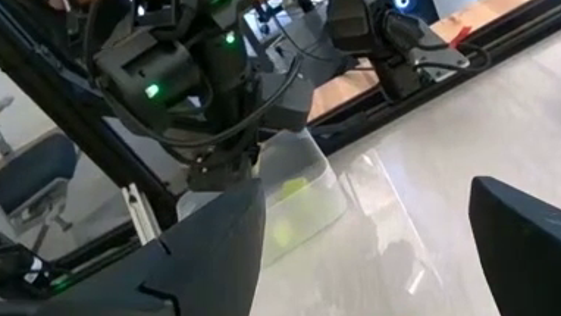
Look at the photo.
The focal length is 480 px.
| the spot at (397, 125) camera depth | 61 cm |
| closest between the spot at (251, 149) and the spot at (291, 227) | the spot at (251, 149) |
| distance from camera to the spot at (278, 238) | 55 cm |
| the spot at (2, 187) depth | 219 cm |
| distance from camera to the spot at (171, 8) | 39 cm |
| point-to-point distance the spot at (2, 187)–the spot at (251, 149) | 207 cm |
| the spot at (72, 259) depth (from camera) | 76 cm |
